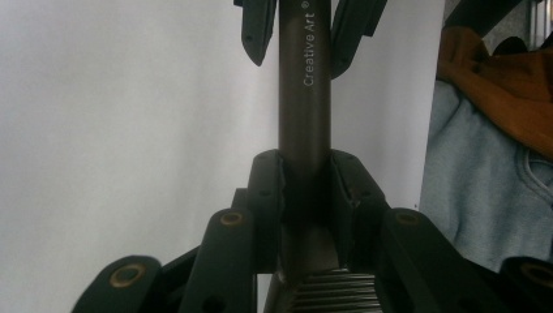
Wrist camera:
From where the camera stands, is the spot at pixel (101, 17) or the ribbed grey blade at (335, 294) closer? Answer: ribbed grey blade at (335, 294)
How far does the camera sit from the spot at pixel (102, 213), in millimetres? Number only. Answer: 149
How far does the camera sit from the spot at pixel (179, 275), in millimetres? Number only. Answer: 66
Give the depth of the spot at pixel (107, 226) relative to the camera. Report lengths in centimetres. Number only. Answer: 14.8
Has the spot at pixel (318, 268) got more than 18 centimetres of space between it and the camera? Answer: no
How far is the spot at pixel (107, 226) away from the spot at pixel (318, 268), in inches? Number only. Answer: 4.7
